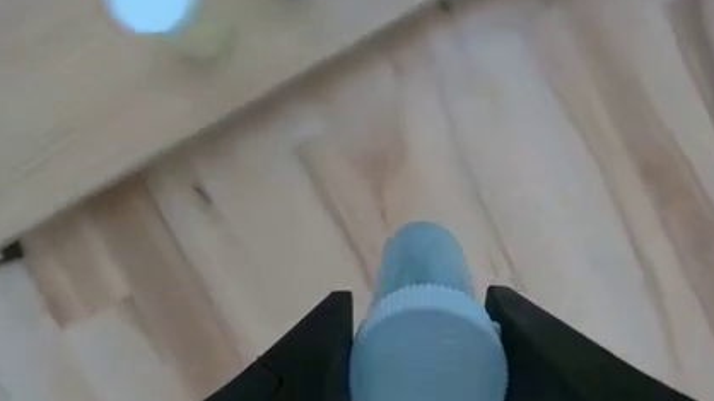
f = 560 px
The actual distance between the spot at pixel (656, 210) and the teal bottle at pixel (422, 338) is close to 252 mm.
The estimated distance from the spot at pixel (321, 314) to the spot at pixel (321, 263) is 198 mm.
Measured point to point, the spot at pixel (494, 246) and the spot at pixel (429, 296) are 213 mm apart.
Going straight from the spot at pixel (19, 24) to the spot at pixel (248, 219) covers 133 mm.
